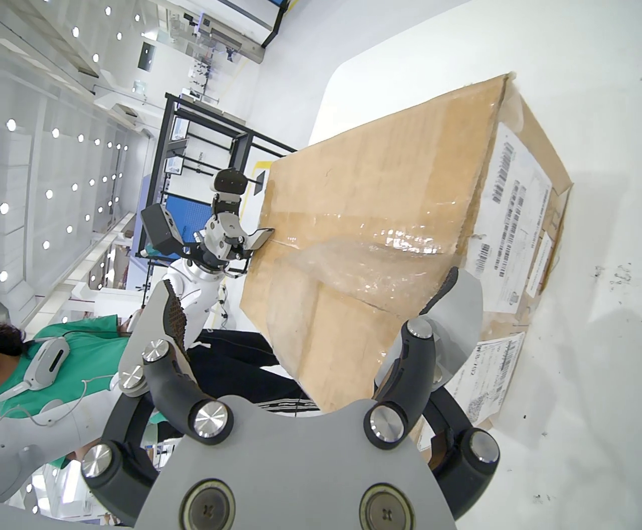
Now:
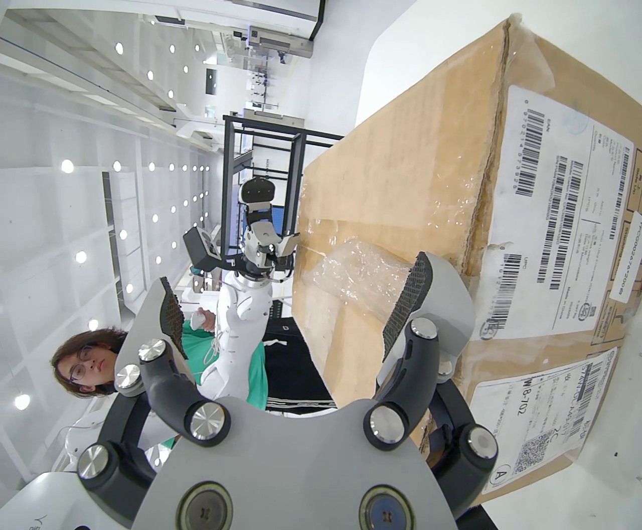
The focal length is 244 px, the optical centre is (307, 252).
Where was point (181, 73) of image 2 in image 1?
[113, 38]
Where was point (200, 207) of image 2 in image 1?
[110, 190]
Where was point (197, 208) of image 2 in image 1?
[106, 190]
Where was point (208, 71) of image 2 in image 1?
[145, 45]
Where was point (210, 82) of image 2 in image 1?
[145, 56]
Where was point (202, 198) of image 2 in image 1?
[114, 180]
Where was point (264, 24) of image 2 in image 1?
[218, 17]
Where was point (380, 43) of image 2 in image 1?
[345, 71]
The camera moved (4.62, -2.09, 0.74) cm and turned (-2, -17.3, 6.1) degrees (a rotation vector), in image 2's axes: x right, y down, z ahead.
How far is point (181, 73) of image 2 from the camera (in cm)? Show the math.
Match in image 1: (113, 38)
Lens distortion: too large to triangulate
Depth by eye ≈ 517.3 cm
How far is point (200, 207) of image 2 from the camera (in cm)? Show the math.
Match in image 1: (110, 190)
Lens distortion: small
Without the rotation = (110, 190) rotated by (2, 17.3, -6.1) degrees = (205, 206)
Disparity in x = 205 - 200 = 5 px, too small to triangulate
Depth by eye ≈ 639.6 cm
